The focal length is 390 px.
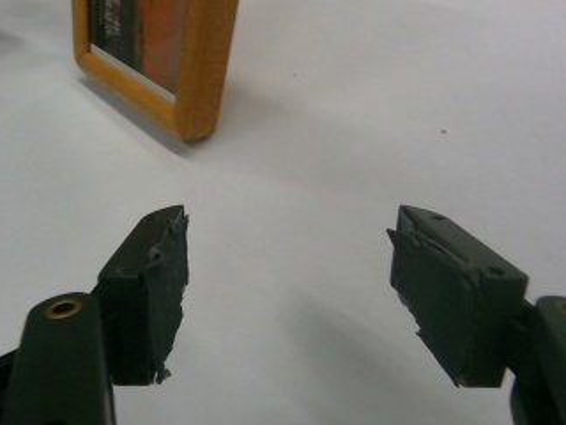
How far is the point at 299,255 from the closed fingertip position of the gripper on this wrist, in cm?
4.7

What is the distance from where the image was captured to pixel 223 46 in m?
0.179

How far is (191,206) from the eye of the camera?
17.7 centimetres

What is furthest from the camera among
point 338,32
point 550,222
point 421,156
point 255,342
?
point 338,32

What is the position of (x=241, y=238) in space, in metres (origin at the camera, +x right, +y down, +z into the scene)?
(-0.018, 0.011, 0.165)

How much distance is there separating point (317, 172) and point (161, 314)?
0.123 m

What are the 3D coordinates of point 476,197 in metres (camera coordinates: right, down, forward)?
(0.083, -0.007, 0.171)

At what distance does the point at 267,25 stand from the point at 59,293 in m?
0.223

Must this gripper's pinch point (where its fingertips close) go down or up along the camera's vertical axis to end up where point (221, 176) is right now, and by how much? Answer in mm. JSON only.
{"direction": "up", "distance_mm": 24}

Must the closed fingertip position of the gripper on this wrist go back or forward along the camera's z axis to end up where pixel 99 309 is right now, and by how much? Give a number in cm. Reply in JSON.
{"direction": "back", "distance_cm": 4.8}

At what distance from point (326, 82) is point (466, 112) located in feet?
0.253

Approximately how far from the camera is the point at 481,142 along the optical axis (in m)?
0.191

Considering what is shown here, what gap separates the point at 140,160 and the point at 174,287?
0.428 ft

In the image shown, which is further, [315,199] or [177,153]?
[177,153]

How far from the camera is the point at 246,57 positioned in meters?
0.250

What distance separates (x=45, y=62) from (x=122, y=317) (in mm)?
275

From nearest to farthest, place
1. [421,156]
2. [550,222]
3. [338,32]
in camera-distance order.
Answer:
[550,222], [421,156], [338,32]

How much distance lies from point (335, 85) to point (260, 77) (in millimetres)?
46

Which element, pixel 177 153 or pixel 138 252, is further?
pixel 177 153

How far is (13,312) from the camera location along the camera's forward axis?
14.8 centimetres

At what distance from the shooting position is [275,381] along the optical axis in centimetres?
12.9

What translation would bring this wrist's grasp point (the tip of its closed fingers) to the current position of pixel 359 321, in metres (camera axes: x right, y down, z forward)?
(0.026, 0.033, 0.028)

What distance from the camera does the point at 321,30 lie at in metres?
0.265

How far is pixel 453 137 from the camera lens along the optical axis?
194 mm

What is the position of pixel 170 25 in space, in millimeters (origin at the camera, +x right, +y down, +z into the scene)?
(-55, -92, 184)

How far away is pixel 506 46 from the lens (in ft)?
0.786
